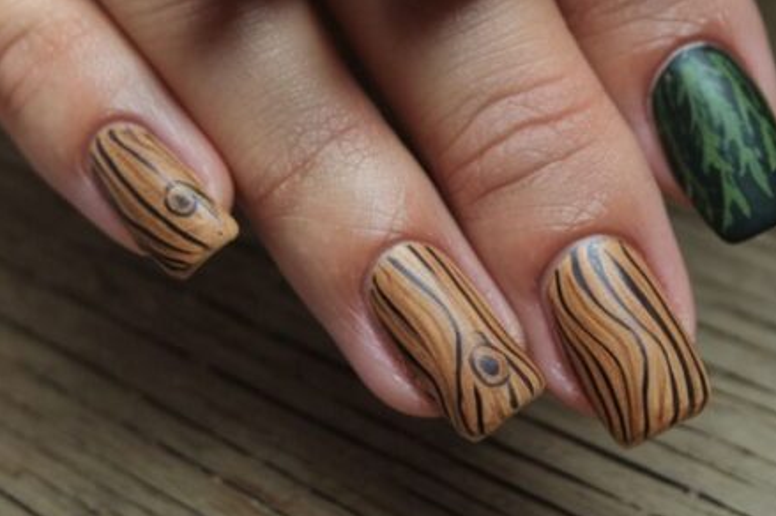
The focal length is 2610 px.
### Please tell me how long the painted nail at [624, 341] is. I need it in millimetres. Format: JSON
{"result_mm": 15}

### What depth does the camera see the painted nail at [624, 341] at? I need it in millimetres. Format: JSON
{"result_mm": 191}

